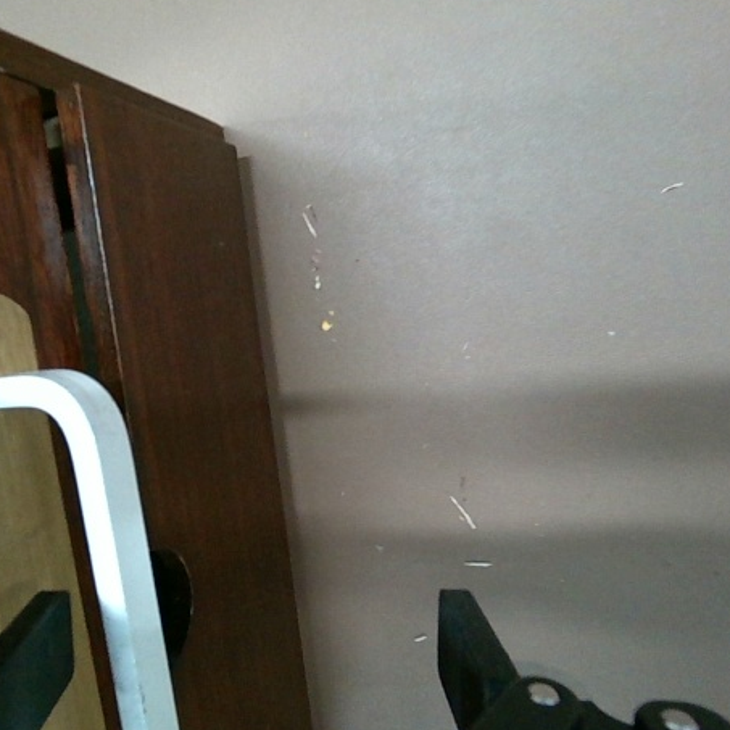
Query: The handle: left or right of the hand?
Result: Confirmed: left.
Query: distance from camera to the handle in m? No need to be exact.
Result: Somewhere near 0.14 metres.
